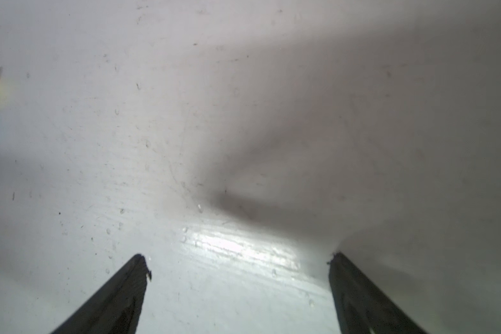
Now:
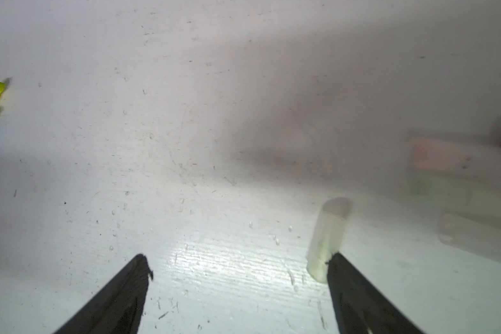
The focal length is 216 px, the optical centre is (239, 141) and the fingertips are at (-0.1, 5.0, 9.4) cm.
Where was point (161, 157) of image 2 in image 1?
[160, 171]
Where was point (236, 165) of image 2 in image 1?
[256, 192]
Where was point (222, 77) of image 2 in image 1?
[238, 66]
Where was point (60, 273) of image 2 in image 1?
[58, 288]
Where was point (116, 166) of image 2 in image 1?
[109, 177]
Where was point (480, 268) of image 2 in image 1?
out of view
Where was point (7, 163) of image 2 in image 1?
[4, 163]
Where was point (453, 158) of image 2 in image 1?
out of view
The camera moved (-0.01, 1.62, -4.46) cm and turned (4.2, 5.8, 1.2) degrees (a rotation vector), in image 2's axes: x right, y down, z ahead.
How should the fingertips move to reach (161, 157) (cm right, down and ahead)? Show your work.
Match in image 1: (160, 171)
Lens distortion: small
Corrected for the turn = (160, 171) rotated by (-4.2, -5.8, -1.2) degrees = (134, 191)
Parallax in y = 191 - 157 = 34 px
Pixels from centre = 191 - 141 = 50 px
Depth = (focal length · move down - pixels from centre · move ahead) / parallax = (216 · 1.62 - 50 · (-4.46)) / 34 = (349.92 - (-223)) / 34 = 572.92 / 34 = 16.9 cm
Right of the camera = (x - centre x) · depth / focal length = (161 - 239) · 16.9 / 216 = -6.1 cm
Down from the camera = (y - centre y) · depth / focal length = (157 - 141) · 16.9 / 216 = 1.3 cm
From the fingertips = (right, down, depth) - fingertips = (-6.1, 1.3, 16.9) - (-0.1, 5.0, 9.4) = (-6.0, -3.7, 7.5) cm
Between the fingers? no
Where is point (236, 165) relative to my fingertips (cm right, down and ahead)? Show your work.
Match in image 1: (256, 192)
Lens distortion: small
Corrected for the turn = (256, 192) rotated by (-4.2, -5.8, -1.2) degrees = (235, 209)
Parallax in y = 209 - 165 = 44 px
Pixels from centre = 209 - 141 = 68 px
Depth = (focal length · move down - pixels from centre · move ahead) / parallax = (216 · 1.62 - 68 · (-4.46)) / 44 = (349.92 - (-303.28)) / 44 = 653.2 / 44 = 14.8 cm
Right of the camera = (x - centre x) · depth / focal length = (236 - 239) · 14.8 / 216 = -0.2 cm
Down from the camera = (y - centre y) · depth / focal length = (165 - 141) · 14.8 / 216 = 1.6 cm
From the fingertips = (right, down, depth) - fingertips = (-0.2, 1.6, 14.8) - (-0.1, 5.0, 9.4) = (-0.1, -3.4, 5.4) cm
Between the fingers? no
